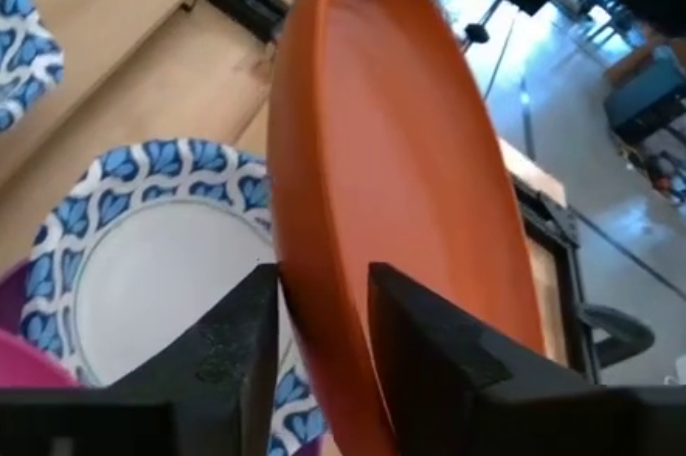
> How far must I push the gripper forward so the fingertips line up with the orange plate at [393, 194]? Report lengths in inches.
2.8 inches
> Lateral shift needed to align the end effector with the orange plate? Report lengths in inches.
1.2 inches right
